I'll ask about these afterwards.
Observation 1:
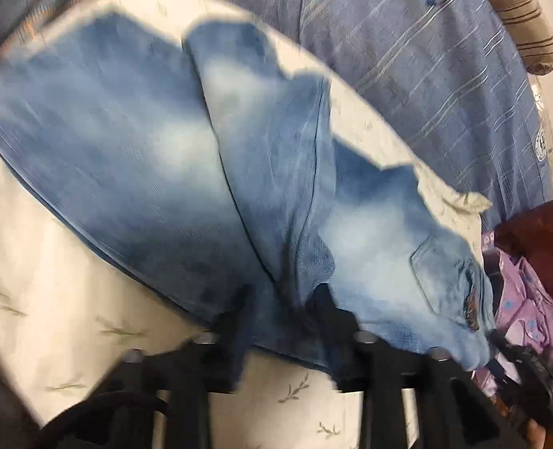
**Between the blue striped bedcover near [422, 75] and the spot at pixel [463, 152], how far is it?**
21.5 cm

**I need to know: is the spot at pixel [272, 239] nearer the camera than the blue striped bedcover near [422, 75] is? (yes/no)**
yes

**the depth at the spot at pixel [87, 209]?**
9.3 cm

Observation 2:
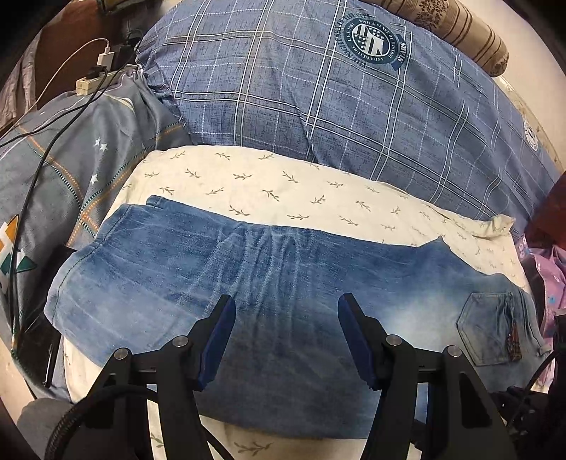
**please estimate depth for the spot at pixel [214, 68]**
30.8 cm

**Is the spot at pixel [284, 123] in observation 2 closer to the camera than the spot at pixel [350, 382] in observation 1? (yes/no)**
no

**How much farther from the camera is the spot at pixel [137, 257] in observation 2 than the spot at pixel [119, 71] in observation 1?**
4.7 cm

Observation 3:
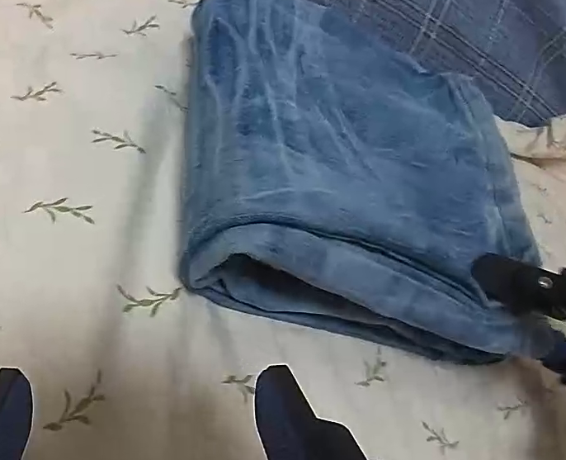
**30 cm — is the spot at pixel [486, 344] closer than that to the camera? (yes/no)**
yes

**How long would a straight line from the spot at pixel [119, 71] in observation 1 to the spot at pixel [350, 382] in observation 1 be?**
19.5 cm

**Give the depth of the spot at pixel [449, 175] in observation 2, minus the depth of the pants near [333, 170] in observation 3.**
12.0 cm

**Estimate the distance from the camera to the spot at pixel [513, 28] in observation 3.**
57.2 cm

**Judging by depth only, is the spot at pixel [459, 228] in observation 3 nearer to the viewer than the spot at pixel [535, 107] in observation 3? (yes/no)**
yes

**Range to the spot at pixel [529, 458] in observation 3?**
29.4 cm

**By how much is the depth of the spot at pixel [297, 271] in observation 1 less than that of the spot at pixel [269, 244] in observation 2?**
6.7 cm

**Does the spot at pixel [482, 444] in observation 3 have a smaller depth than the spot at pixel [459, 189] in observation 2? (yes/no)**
yes

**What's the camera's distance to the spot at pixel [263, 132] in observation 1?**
14.7 cm

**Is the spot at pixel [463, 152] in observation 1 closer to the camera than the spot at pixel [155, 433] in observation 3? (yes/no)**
no

